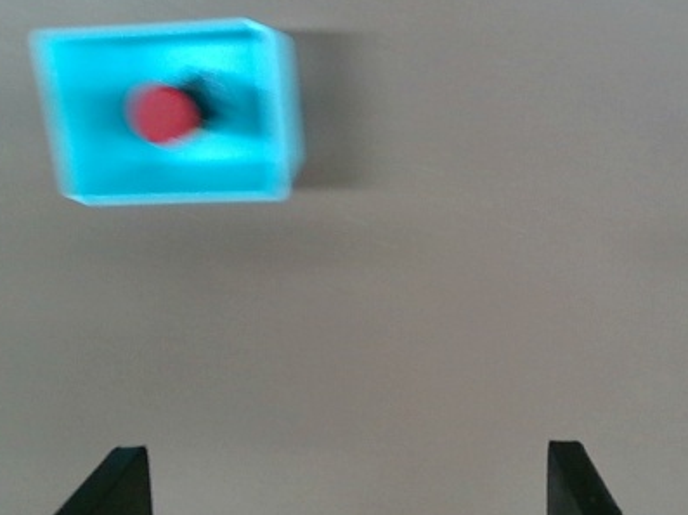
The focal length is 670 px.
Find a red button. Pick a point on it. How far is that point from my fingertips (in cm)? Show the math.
Where the fingertips would meet: at (353, 459), depth: about 16.4 cm
Red button: at (165, 115), depth: about 40.2 cm
Ahead = object depth - fingertip depth = 40.2 - 16.4 = 23.8 cm
Right of the fingertips: about -12.7 cm
Down from the fingertips: about -11.6 cm
Distance = sqrt(ahead^2 + right^2 + down^2) = sqrt(23.8^2 + (-12.7)^2 + (-11.6)^2) = 29.4 cm
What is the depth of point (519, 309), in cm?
50.0
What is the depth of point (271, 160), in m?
0.482
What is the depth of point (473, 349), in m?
0.514
